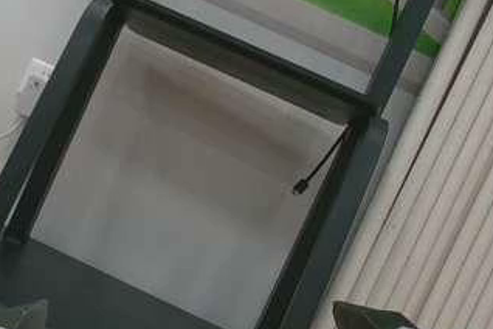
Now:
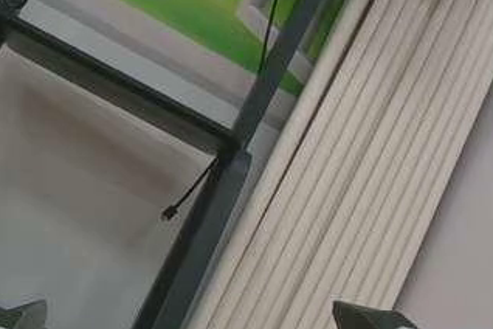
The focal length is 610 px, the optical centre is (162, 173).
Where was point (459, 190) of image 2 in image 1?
out of view
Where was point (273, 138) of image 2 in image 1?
[410, 104]
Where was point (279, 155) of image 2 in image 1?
[417, 122]
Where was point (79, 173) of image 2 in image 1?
[205, 150]
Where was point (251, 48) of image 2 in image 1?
[381, 9]
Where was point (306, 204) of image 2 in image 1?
[450, 172]
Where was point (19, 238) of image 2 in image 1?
[148, 218]
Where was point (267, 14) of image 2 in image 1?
out of view
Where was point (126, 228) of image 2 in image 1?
[254, 205]
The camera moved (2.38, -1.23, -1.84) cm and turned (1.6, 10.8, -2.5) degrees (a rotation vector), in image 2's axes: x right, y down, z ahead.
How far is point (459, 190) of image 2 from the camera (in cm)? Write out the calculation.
In image 1: out of view, so can't triangulate
Depth by eye: about 127.5 cm
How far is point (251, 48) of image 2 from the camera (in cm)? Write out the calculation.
In image 1: (381, 9)
Lens distortion: small
Corrected for the turn = (381, 9) rotated by (-1.6, -10.8, 2.5) degrees = (263, 41)
Disparity in x = 263 - 251 = 12 px
Pixels from centre = 263 - 162 = 101 px
Depth = (focal length * move right - pixels from centre * move ahead) / disparity = (610 * 2.38 - 101 * (-1.84)) / 12 = (1451.8 - (-185.84)) / 12 = 1637.64 / 12 = 136.5 cm
